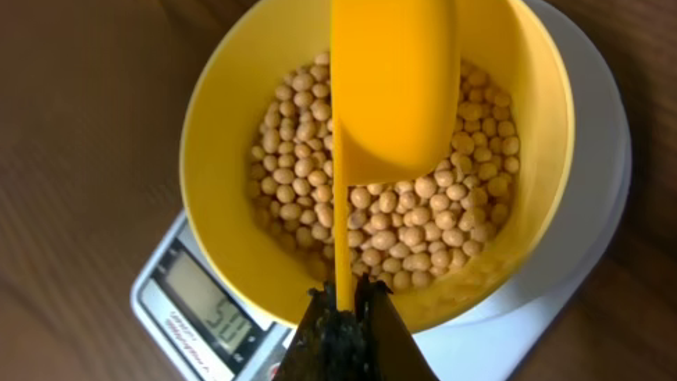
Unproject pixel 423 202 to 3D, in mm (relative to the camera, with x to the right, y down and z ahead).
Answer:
(29, 4, 157)

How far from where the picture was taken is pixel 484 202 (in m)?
0.15

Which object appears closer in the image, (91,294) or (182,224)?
(182,224)

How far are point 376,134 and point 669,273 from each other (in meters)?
0.14

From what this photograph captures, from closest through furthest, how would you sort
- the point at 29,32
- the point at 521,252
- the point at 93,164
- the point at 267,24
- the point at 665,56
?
the point at 521,252, the point at 267,24, the point at 665,56, the point at 93,164, the point at 29,32

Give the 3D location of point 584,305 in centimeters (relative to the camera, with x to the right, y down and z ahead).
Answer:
(9.5, 4.4, 17.6)

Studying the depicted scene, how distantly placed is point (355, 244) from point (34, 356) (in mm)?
216

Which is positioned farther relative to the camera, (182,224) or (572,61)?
(182,224)

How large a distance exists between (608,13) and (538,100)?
104 mm

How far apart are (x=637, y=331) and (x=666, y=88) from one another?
9.8 centimetres

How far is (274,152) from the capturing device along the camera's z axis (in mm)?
171

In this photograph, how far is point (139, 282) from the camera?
224 millimetres

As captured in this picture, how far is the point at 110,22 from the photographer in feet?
0.98

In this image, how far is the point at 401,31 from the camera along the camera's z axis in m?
0.10

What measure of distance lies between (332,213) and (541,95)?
0.08m

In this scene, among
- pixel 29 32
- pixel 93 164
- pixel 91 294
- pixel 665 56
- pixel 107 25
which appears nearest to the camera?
pixel 665 56

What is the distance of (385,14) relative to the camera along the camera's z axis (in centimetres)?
10.3

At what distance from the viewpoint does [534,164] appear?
0.14 m

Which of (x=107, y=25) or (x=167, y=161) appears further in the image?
(x=107, y=25)

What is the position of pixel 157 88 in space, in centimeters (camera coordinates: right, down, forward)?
(-11.0, -6.2, 27.1)

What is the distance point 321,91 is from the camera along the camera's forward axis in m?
0.17

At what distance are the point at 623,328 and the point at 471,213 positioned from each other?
3.11 inches

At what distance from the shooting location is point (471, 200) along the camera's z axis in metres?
0.15
